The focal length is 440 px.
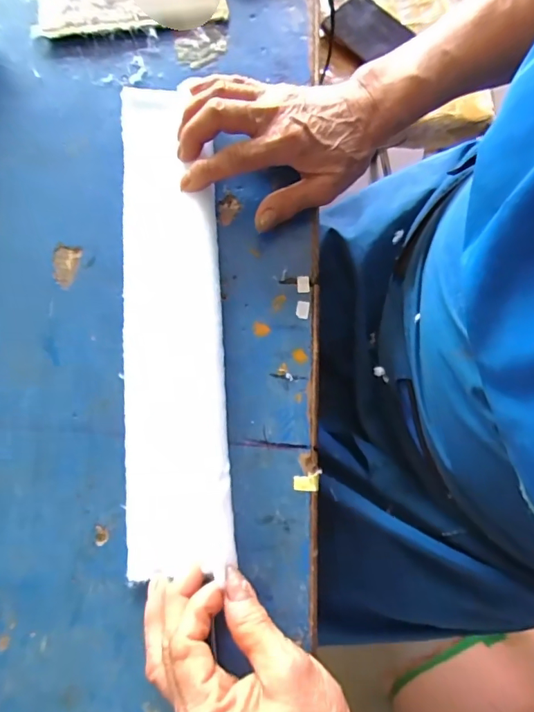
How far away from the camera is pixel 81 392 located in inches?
11.45

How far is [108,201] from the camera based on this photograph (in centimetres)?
32.3

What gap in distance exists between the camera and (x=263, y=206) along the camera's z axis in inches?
11.78

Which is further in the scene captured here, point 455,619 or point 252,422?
point 455,619

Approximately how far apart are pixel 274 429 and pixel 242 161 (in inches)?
6.94

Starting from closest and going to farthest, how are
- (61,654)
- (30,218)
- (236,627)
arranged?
(236,627) < (61,654) < (30,218)

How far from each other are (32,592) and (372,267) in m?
0.329

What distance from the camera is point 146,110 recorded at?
0.329 metres

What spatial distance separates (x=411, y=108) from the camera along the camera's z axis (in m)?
0.303

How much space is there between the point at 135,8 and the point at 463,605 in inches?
21.11

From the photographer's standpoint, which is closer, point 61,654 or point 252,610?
point 252,610

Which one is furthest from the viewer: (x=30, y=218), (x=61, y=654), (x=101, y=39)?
(x=101, y=39)

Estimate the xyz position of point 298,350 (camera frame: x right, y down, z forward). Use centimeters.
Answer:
(2.1, -0.4, 29.7)

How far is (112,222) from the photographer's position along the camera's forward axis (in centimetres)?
32.1

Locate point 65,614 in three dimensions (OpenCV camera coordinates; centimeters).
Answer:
(-12.0, 15.4, 26.3)

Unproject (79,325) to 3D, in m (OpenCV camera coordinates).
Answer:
(-0.129, -0.021, 0.302)

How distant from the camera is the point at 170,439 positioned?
276 millimetres

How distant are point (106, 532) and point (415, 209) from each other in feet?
1.089

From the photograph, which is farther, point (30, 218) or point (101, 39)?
point (101, 39)

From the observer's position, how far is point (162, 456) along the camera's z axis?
27.5cm

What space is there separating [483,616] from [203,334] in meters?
0.302

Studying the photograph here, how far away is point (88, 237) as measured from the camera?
316mm

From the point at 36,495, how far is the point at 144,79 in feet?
1.038
